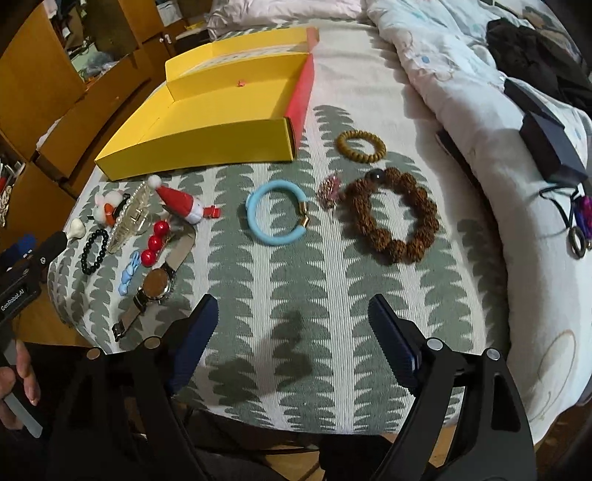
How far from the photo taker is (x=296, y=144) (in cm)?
22.3

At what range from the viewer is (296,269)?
0.646ft

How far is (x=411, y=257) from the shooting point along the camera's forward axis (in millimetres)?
172

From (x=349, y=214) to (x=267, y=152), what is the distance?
0.11m

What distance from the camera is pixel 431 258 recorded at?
0.18m

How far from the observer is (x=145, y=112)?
0.34 metres

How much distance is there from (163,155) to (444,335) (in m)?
0.36

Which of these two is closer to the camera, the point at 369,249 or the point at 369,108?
the point at 369,249

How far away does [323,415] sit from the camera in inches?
6.00

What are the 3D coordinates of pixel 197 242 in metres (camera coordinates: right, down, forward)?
(-0.100, 0.005, 0.227)

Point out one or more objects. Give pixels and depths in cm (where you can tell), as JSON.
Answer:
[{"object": "blue bangle", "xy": [275, 211]}, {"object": "bed", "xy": [333, 296], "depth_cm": 18.1}]

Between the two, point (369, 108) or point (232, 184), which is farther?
point (369, 108)

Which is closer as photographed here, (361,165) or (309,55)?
(361,165)

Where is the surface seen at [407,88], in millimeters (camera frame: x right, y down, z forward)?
(200, -258, 300)

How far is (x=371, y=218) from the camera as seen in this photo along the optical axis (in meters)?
0.18

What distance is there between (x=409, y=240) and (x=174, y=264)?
234 millimetres

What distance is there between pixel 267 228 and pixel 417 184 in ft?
0.55

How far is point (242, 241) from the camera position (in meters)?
0.22
